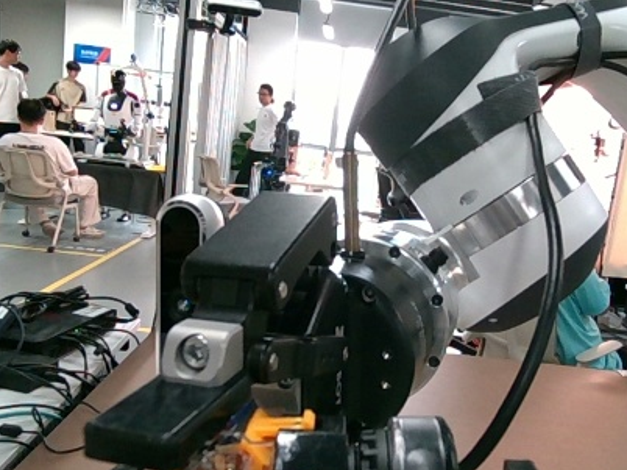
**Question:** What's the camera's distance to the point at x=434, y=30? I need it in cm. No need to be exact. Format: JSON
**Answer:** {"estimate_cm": 37}

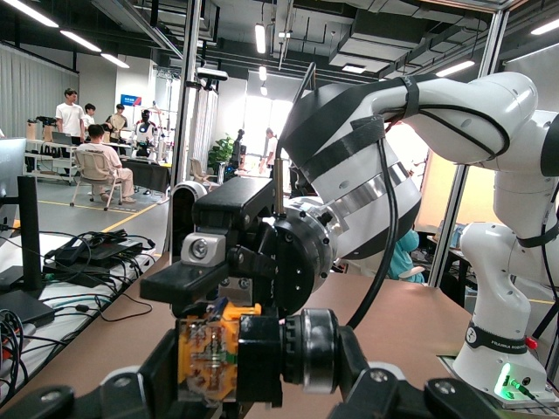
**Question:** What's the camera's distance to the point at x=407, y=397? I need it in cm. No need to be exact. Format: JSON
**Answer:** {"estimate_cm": 11}

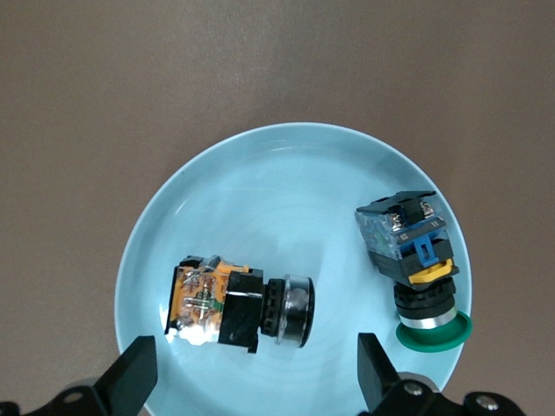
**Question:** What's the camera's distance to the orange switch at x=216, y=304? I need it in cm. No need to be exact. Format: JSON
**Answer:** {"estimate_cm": 16}

